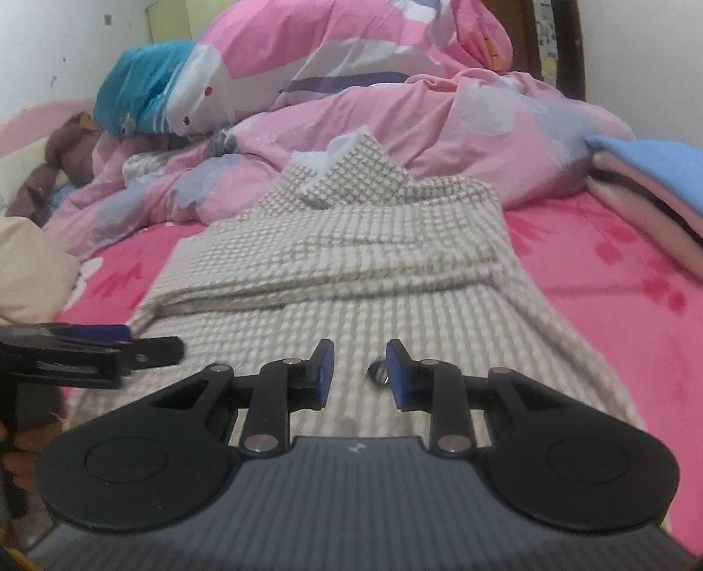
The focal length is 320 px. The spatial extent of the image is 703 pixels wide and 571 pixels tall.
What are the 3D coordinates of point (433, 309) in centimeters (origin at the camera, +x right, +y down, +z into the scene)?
(6.7, 3.4, 27.8)

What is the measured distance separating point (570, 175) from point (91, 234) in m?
0.95

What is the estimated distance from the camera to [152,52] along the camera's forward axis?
1.873 ft

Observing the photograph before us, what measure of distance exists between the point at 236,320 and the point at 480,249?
253 mm

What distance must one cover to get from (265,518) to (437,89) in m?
0.56

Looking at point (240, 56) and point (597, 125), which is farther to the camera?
point (240, 56)

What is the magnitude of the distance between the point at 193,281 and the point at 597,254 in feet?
1.56

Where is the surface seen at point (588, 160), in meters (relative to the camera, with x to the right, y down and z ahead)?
(0.377, -0.177, 0.415)

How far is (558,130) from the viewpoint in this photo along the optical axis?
42.5 centimetres

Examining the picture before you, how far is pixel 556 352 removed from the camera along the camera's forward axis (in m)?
0.21

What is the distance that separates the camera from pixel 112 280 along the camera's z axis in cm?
46.9

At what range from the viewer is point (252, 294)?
0.32m

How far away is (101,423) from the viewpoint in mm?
48

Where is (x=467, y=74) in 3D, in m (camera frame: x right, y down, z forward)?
(0.191, -0.337, 0.471)

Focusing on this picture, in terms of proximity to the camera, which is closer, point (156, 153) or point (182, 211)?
point (182, 211)

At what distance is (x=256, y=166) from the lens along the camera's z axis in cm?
57.2

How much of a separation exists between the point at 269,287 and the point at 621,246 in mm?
425

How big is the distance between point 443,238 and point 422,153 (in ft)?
0.57

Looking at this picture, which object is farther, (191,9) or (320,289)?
(191,9)

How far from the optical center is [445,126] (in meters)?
0.45

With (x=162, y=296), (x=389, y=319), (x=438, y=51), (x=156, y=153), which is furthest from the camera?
(x=156, y=153)

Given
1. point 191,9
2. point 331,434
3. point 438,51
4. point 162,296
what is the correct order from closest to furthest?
point 331,434
point 162,296
point 438,51
point 191,9

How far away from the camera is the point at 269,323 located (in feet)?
0.97
